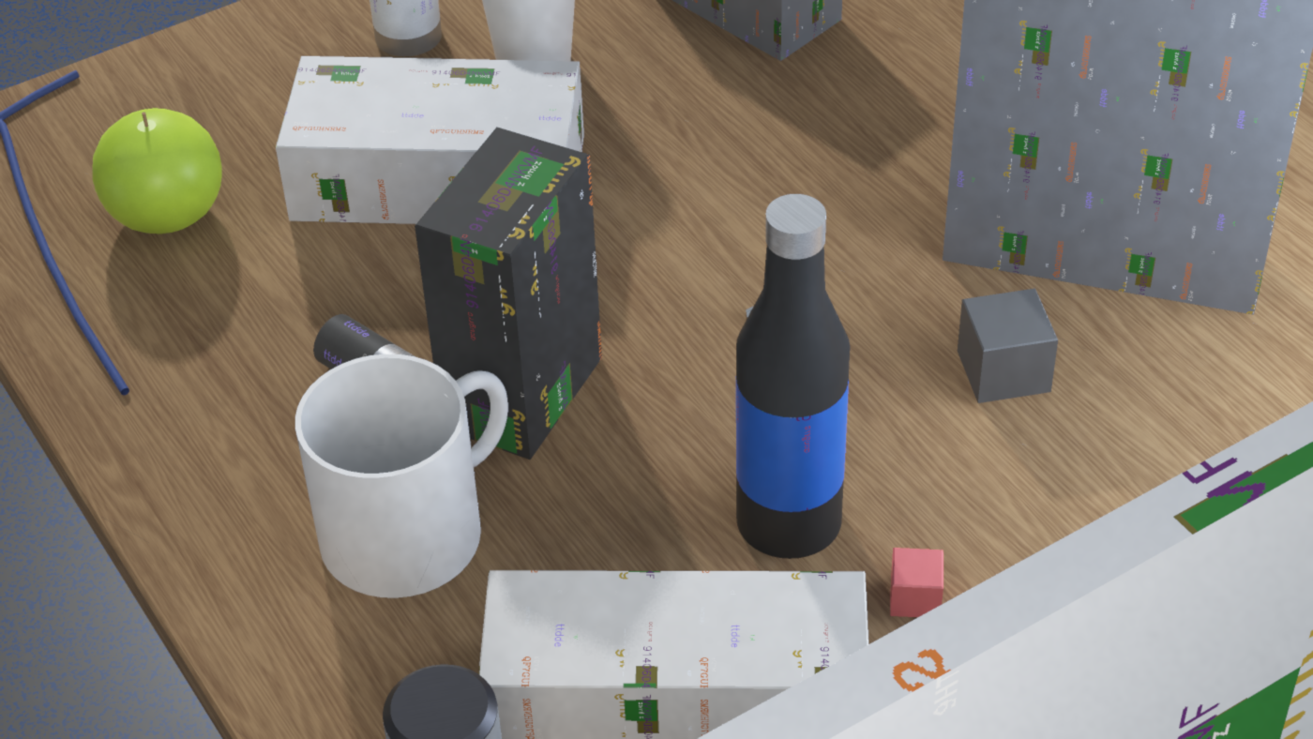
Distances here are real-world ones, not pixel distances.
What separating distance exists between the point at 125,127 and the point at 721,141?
0.39 meters

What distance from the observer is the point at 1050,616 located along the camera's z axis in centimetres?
65.7

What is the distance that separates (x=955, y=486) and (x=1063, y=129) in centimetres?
22.2

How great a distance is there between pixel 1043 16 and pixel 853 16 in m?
0.35

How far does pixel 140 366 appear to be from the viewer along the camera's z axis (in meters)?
1.41

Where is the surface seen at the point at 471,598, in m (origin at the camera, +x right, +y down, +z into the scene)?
(-0.103, 0.127, 1.278)

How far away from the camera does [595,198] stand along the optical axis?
59.52 inches

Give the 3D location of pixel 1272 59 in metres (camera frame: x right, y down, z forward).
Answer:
(0.343, -0.173, 1.286)

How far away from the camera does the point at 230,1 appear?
9.404ft

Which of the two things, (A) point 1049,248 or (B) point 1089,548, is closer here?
(B) point 1089,548

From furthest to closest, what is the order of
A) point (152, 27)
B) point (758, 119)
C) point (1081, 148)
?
1. point (152, 27)
2. point (758, 119)
3. point (1081, 148)

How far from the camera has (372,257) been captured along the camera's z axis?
4.847 feet

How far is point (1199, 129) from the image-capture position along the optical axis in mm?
1333

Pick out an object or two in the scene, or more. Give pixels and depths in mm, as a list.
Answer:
- box [658,646]: 1171 mm
- bottle [792,393]: 1198 mm

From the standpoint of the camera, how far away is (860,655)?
0.65m

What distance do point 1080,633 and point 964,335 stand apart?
714 millimetres

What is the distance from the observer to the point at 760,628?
117.7 cm

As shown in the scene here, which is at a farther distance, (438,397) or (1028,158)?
(1028,158)
